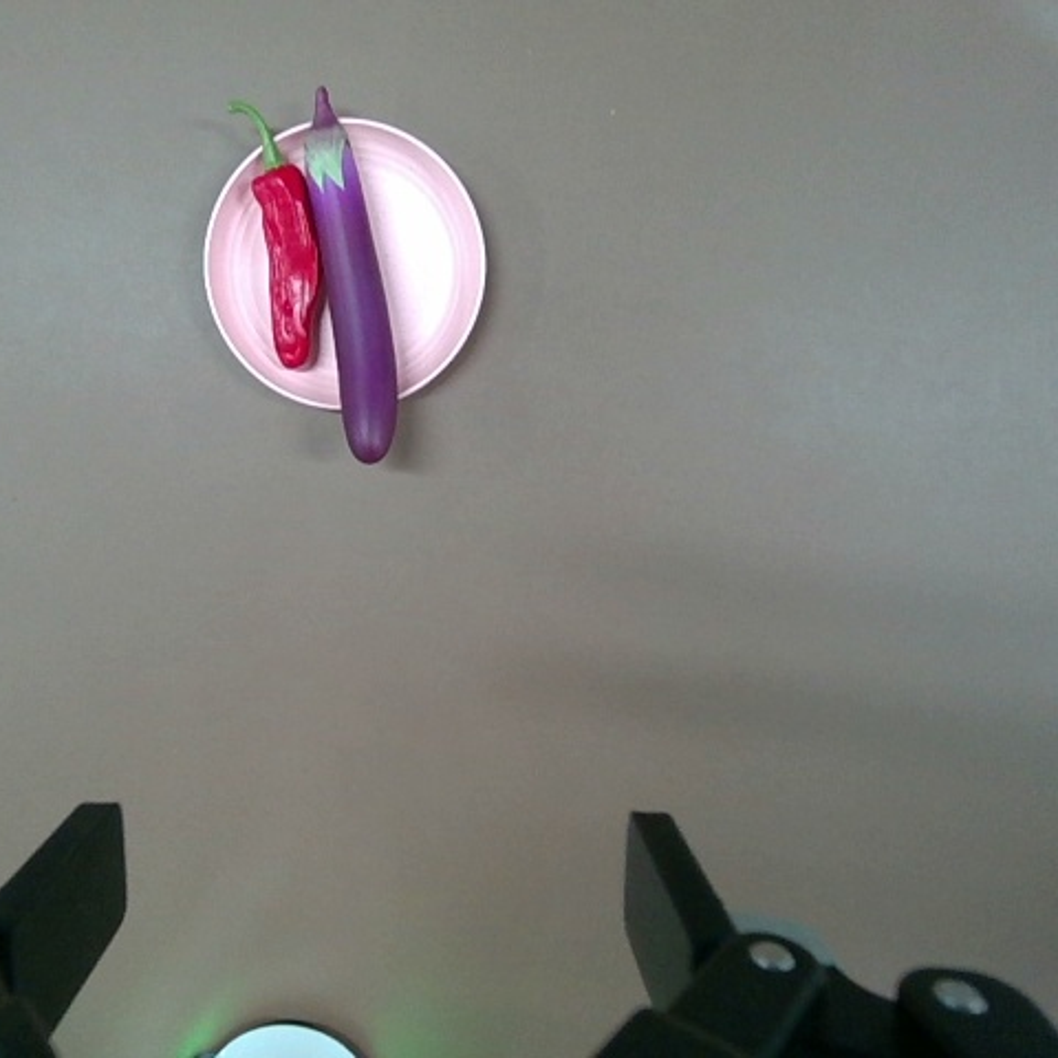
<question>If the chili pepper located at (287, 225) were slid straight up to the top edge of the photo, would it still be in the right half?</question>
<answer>no</answer>
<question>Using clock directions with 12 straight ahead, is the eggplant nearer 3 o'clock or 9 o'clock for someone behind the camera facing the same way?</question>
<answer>9 o'clock</answer>
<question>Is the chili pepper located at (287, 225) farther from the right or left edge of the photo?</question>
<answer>right</answer>
